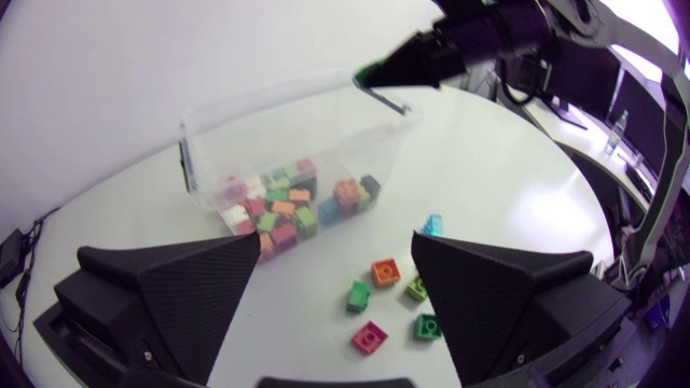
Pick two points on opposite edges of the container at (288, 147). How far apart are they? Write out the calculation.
Actual size ≈ 22.5 cm
Opposite edges: (282, 83), (326, 225)
Size in the image = √((326 - 282)² + (225 - 83)²) = 149 px
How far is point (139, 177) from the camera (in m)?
0.429
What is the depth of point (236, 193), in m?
0.192
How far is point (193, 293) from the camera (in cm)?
5.4
